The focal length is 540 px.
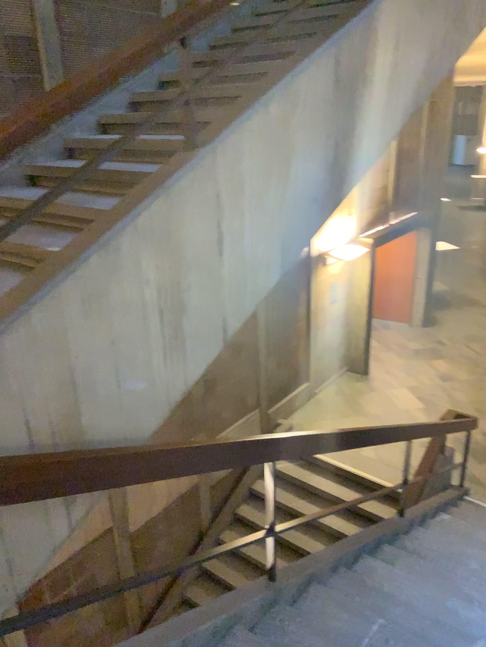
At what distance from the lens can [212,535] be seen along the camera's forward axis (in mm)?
2270

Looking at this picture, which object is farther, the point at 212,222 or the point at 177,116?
the point at 177,116

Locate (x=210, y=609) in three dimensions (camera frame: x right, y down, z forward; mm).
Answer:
(-138, 1270, 2330)

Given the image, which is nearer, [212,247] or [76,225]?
[212,247]

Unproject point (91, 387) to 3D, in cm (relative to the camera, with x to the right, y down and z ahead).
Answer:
(-49, 23, 176)

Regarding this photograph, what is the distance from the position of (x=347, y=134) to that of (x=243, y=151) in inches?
35.9

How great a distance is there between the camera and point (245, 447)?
2303 mm

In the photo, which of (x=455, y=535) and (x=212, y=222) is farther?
(x=455, y=535)

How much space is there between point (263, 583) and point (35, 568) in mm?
1270

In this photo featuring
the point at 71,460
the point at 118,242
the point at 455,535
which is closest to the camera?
the point at 71,460

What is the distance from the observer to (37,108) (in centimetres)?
146

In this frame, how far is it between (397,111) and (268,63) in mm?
1214

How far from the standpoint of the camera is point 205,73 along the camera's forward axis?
160 inches

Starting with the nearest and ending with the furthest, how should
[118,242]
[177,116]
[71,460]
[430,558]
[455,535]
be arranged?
1. [71,460]
2. [118,242]
3. [177,116]
4. [430,558]
5. [455,535]

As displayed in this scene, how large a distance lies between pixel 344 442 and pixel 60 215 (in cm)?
193

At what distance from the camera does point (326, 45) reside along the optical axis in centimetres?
252

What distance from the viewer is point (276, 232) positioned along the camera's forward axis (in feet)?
7.98

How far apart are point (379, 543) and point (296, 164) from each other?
2.65 m

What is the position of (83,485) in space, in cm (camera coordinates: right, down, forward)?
(-46, 49, 155)

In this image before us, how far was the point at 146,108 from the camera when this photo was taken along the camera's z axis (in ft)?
12.2

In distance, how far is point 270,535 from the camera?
2.54 m

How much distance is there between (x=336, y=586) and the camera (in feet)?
9.69

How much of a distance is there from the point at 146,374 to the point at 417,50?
2.55 metres
